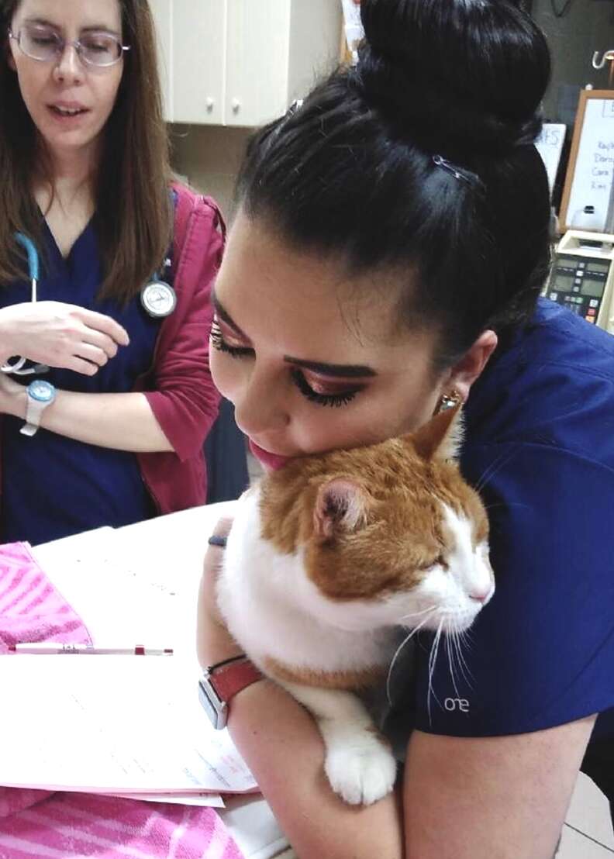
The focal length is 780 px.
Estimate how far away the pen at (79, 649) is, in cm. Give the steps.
Opposite edges: (7, 649), (172, 649)
True span across the line of sight ≈ 19.7 cm
Span in the image = 172 - 7 = 165 px
Distance from the camera = focal length · true span / span in the image = 780 · 19.7 / 165 = 93.1 cm
